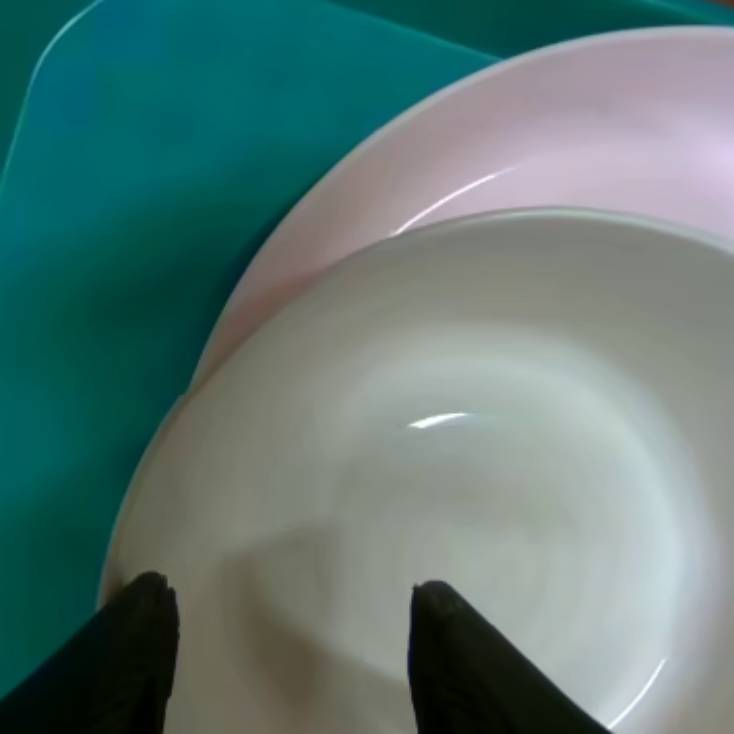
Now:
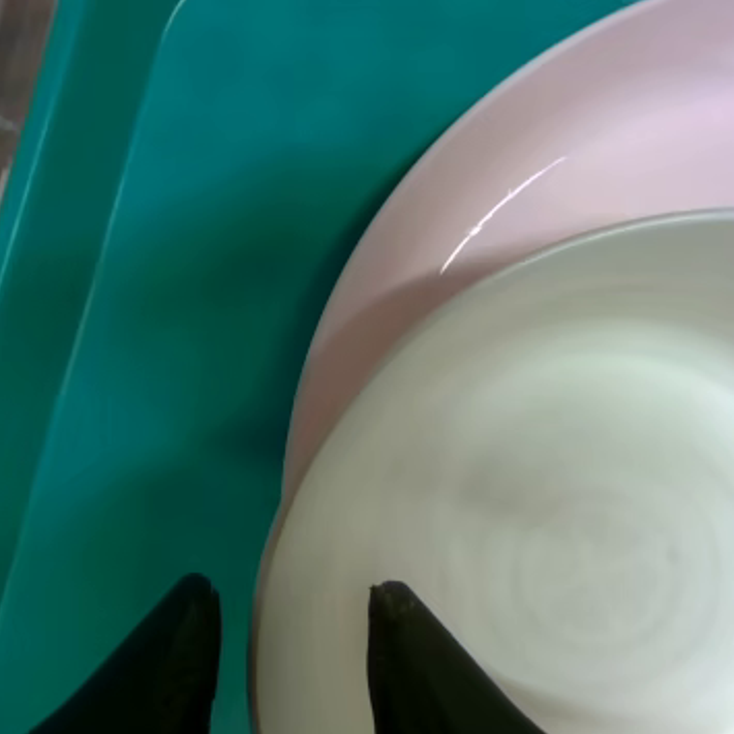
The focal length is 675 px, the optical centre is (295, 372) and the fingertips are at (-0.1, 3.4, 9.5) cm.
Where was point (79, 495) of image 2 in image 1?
out of view
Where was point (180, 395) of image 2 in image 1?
[57, 428]
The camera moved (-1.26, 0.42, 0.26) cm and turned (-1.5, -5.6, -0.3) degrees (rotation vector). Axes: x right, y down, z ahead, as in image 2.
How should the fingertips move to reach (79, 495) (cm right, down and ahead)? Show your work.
Match in image 1: out of view, so can't triangulate
Estimated depth ≈ 14.3 cm
Right of the camera = (x − centre x) × depth ÷ focal length = (79 − 295) × 14.3 ÷ 675 = -4.6 cm
Down from the camera = (y − centre y) × depth ÷ focal length = (495 − 372) × 14.3 ÷ 675 = 2.6 cm
From the fingertips = (right, down, depth) − fingertips = (-4.6, 2.6, 14.3) − (-0.1, 3.4, 9.5) = (-4.5, -0.8, 4.8) cm
Between the fingers? no
